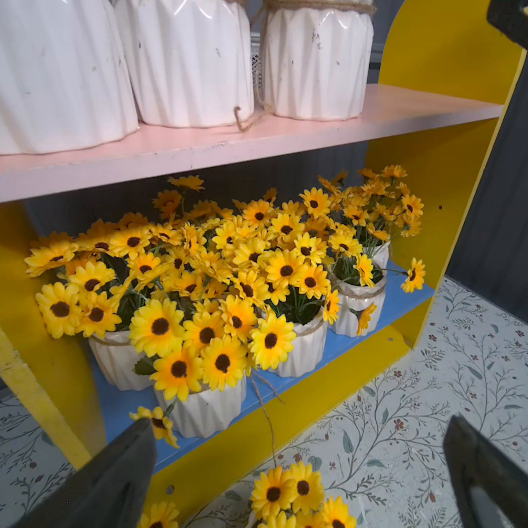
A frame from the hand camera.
Is the white ribbed pot at (18, 70) closer to the right or left edge of the photo?
left
If the sunflower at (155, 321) were reflected across the gripper in the camera view, which side of the gripper would it end up on, right or left?
right
Poking the sunflower so it moves toward the image's vertical centre line: right or left side?
left
